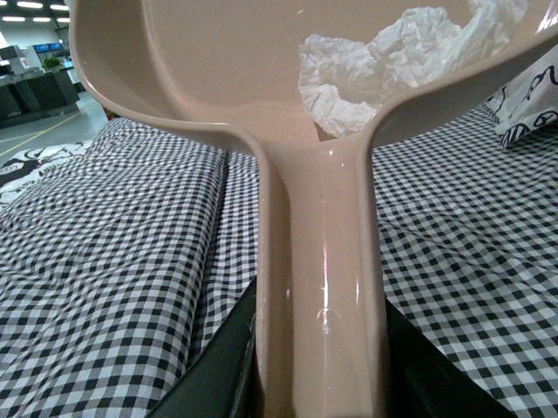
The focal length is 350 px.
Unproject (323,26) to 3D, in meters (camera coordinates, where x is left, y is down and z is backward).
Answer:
(-0.022, -0.091, -0.168)

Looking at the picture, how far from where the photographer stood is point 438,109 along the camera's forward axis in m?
0.10

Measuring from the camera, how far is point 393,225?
0.57 meters

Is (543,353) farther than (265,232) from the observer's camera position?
Yes

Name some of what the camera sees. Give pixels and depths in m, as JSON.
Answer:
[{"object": "beige dustpan", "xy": [219, 95], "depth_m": 0.185}, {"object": "trash", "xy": [393, 60], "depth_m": 0.138}]

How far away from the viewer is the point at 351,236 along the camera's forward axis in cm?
8.8

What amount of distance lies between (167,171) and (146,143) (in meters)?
0.28

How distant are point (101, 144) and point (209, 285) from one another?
35.75 inches

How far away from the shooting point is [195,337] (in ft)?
1.48

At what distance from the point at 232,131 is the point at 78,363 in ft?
1.21

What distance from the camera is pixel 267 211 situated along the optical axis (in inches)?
3.51

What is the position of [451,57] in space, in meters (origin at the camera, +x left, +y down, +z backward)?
(-0.063, -0.057, -0.125)

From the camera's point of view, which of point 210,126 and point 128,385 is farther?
point 128,385

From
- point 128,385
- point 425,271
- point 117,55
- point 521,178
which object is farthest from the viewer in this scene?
point 521,178

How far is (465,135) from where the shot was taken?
0.85m

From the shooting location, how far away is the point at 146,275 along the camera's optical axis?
1.527ft

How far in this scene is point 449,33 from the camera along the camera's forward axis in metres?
0.13
